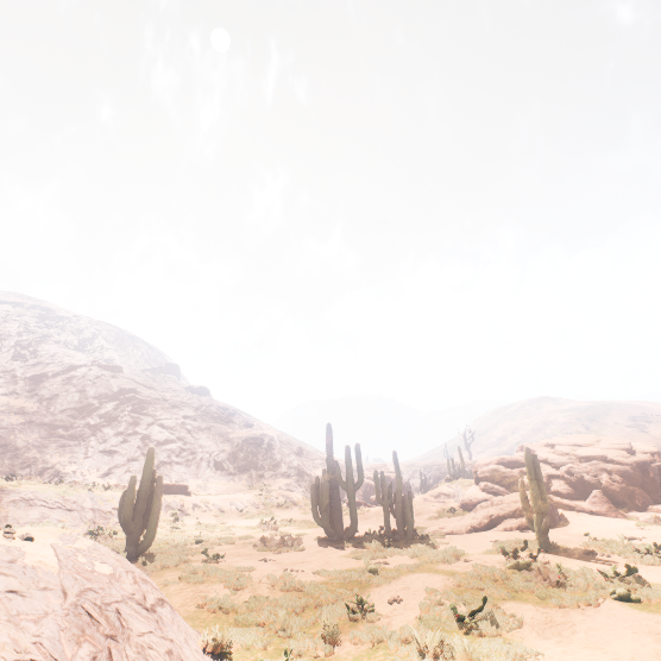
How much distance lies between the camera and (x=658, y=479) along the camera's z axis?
73.8ft

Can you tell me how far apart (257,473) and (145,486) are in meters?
32.9

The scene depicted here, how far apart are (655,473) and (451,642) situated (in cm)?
2324

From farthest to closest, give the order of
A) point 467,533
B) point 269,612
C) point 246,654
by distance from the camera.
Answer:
point 467,533 → point 269,612 → point 246,654

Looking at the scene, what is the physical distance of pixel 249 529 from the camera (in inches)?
940

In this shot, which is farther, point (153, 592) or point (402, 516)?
point (402, 516)

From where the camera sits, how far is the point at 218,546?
18.3 metres

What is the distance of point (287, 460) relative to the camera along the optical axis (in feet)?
164

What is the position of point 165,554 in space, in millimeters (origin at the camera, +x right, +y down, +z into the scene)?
(-6935, 9423, 15855)

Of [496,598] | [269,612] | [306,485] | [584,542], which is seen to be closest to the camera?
[269,612]

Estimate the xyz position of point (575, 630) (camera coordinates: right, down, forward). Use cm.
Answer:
(448, 551, 717)

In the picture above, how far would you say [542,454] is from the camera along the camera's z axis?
1090 inches

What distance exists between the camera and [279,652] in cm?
672

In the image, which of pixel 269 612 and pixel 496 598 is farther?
pixel 496 598

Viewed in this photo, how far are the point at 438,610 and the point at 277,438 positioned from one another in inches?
1976

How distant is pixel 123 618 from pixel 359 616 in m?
5.69

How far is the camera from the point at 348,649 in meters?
6.73

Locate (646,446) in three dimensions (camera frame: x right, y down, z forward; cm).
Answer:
(2197, 813, 2733)

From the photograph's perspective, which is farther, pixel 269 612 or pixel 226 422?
pixel 226 422

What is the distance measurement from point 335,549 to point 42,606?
571 inches

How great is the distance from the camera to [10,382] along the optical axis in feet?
176

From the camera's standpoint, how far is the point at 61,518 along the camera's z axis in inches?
745

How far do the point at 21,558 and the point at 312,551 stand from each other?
14.1 metres
